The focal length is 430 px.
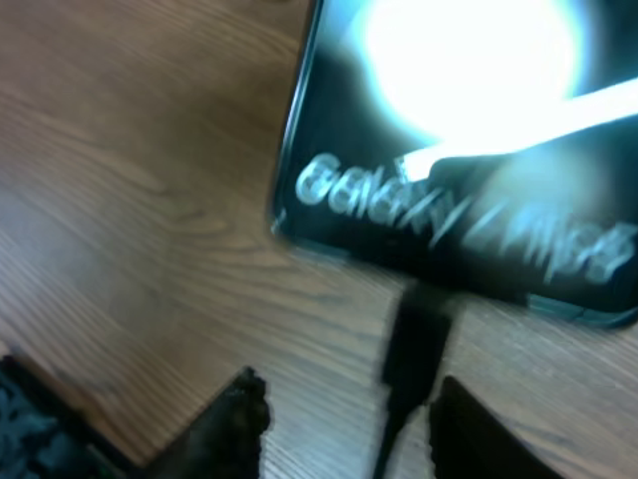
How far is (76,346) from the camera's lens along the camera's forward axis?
1.288 feet

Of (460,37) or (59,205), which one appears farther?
(59,205)

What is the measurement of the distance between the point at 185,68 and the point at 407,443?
1.180 ft

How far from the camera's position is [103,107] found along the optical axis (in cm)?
41.6

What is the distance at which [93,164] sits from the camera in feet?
1.35

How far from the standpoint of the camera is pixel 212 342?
13.92 inches

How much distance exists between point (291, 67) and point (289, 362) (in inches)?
9.42

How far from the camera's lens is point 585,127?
65 millimetres

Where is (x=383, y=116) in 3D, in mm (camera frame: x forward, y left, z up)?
(76, -12, 22)

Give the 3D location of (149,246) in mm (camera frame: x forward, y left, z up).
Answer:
(382, 144, -6)

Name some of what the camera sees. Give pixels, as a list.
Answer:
- charger plug (414,349)

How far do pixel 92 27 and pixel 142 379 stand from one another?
0.34 metres

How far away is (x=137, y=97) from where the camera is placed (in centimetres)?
40.6

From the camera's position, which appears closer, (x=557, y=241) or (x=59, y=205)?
(x=557, y=241)

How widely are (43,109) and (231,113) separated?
203 millimetres

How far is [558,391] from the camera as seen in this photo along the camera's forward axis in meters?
0.27

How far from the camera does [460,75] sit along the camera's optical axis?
2.79 inches

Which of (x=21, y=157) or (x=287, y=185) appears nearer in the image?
(x=287, y=185)
